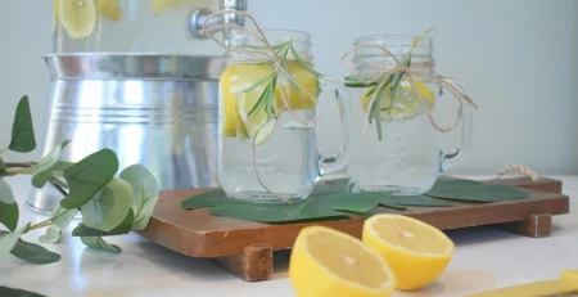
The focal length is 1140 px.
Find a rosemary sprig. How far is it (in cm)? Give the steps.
Pixel: (383, 86)
Edge pixels: (369, 121), (428, 30)
Apparent size = √((428 - 369)² + (121 - 30)²) = 108 px
Actual size ≈ 9.0 cm
Distance = focal length · actual size / apparent size = 1140 · 9.0 / 108 = 95.0 cm
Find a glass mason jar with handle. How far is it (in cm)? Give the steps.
Pixel: (272, 118)
Edge pixels: (272, 30), (272, 201)
Apparent size = 201 - 30 = 171 px
Actual size ≈ 13.7 cm
Distance = focal length · actual size / apparent size = 1140 · 13.7 / 171 = 91.3 cm
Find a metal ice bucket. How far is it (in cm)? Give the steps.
Pixel: (136, 115)
Edge pixels: (52, 112), (216, 117)
Apparent size = √((216 - 52)² + (117 - 112)²) = 164 px
Actual size ≈ 14.7 cm
Distance = focal length · actual size / apparent size = 1140 · 14.7 / 164 = 102.2 cm
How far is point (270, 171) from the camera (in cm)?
92.6
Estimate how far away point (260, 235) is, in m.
0.821
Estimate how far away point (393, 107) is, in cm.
97.0
